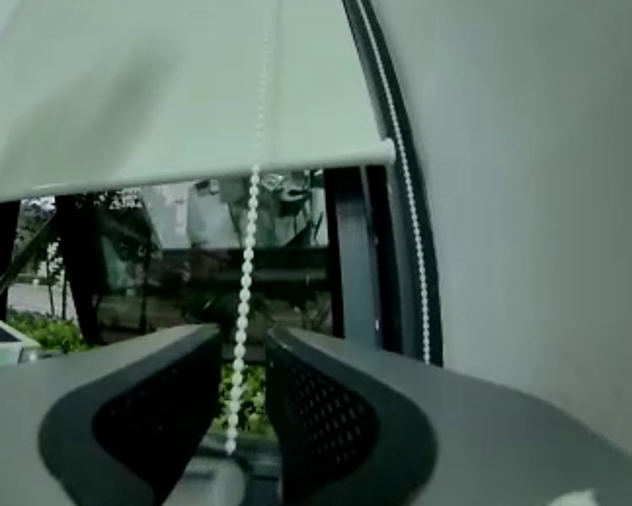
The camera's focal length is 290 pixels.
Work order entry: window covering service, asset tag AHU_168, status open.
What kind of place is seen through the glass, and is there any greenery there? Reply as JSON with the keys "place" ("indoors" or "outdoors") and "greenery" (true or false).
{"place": "outdoors", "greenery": true}
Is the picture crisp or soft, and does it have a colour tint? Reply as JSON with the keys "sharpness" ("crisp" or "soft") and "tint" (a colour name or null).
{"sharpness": "soft", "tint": "green"}
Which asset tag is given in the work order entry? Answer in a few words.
AHU_168
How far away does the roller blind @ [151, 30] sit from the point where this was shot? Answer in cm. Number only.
29.1
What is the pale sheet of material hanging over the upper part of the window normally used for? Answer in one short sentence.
It is used to block sunlight and give privacy at a window.
